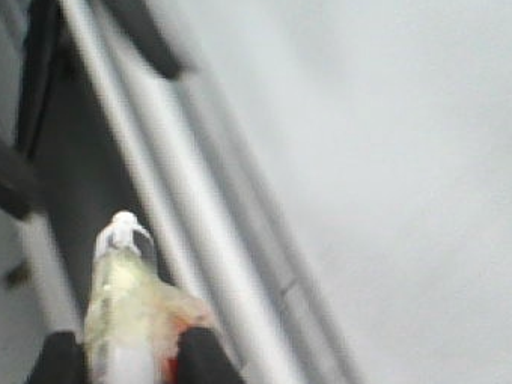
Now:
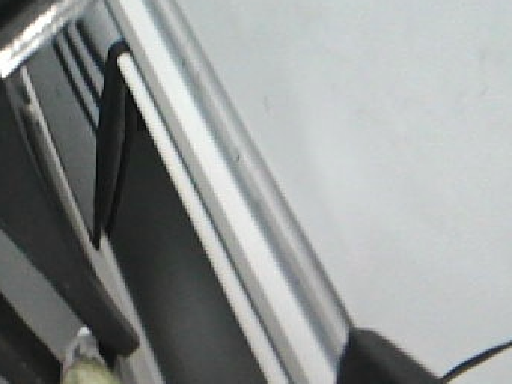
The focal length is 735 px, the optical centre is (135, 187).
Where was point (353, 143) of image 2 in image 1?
[275, 18]
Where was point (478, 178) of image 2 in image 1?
[390, 30]
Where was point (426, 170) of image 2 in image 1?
[343, 32]
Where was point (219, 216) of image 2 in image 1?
[140, 119]
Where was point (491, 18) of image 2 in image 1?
out of view
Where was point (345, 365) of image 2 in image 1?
on the gripper
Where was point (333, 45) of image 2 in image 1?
out of view
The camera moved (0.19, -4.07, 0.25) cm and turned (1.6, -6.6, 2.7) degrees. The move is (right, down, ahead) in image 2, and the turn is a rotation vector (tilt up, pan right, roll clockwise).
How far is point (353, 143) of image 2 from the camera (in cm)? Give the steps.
Match in image 1: (275, 18)
Lens distortion: small
Corrected for the turn = (275, 18) rotated by (-1.6, 6.6, -2.7) degrees = (356, 26)
Shift in y = 26 - 143 = -117 px
Pixels from centre = 26 - 187 = -161 px
Depth = (focal length * move down - pixels from centre * move ahead) / shift = (735 * (-4.07) - (-161) * 0.25) / (-117) = (-2991.45 - (-40.25)) / (-117) = -2951.2 / (-117) = 25.2 cm
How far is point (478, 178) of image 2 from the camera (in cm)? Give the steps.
Match in image 1: (390, 30)
Lens distortion: small
Corrected for the turn = (390, 30) rotated by (-1.6, 6.6, -2.7) degrees = (480, 30)
Shift in y = 30 - 178 = -148 px
Pixels from centre = 30 - 187 = -157 px
Depth = (focal length * move down - pixels from centre * move ahead) / shift = (735 * (-4.07) - (-157) * 0.25) / (-148) = (-2991.45 - (-39.25)) / (-148) = -2952.2 / (-148) = 19.9 cm
